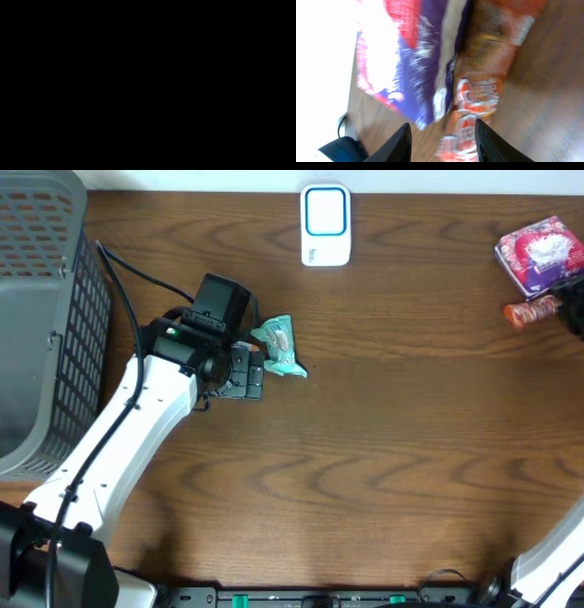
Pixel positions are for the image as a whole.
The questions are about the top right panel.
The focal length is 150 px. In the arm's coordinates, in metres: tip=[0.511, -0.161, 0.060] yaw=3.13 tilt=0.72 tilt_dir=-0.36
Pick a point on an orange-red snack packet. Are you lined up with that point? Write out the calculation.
Orange-red snack packet: pixel (485, 90)
Where the gripper would land if lowered vertically: (471, 111)
Gap right in the image ≈ 0.011 m
Gap up in the image ≈ 0.022 m
Image right, in the arm's axes = (cos(yaw), sin(yaw)) = (cos(3.13), sin(3.13)) = (-1.000, 0.012)
Image up, in the arm's axes = (-sin(yaw), cos(yaw)) = (-0.012, -1.000)
Move = gap right · image right + gap up · image up = 0.011 · (-1.000, 0.012) + 0.022 · (-0.012, -1.000) = (-0.011, -0.022) m
Goal = tip + move = (0.511, -0.161) + (-0.011, -0.022) = (0.500, -0.183) m
Distance to move = √((-0.011)² + (-0.022)²) = 0.025 m
Lined up (within 0.02 m)? 0.025 ≥ 0.02, so no
